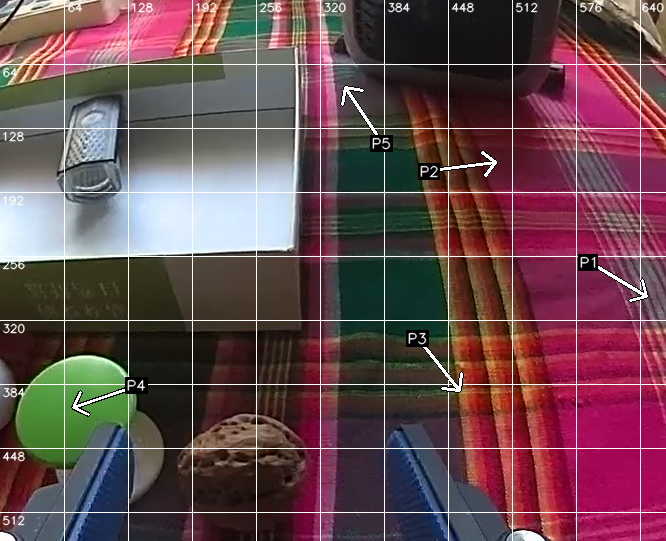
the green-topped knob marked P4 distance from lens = 126 mm.
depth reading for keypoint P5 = 300 mm.
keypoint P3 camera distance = 163 mm.
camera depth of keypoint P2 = 247 mm.
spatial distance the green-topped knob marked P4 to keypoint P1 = 195 mm.
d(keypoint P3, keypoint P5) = 196 mm.
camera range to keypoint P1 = 188 mm.
